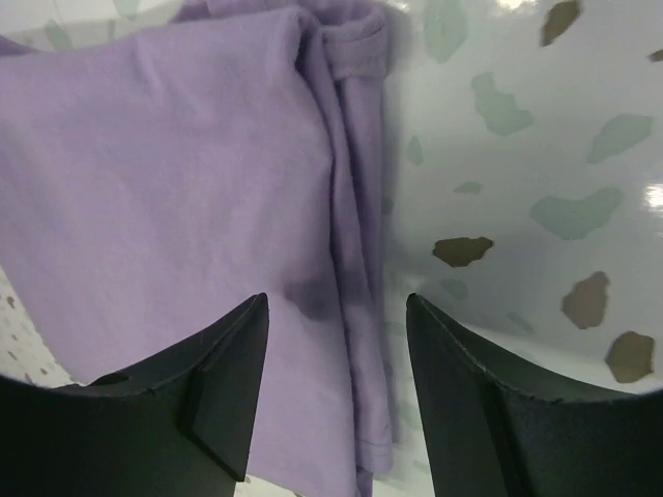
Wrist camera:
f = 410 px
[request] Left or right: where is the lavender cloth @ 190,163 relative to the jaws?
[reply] From what I can see, left.
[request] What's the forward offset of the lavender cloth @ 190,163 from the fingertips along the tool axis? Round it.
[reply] Something like 4 centimeters.
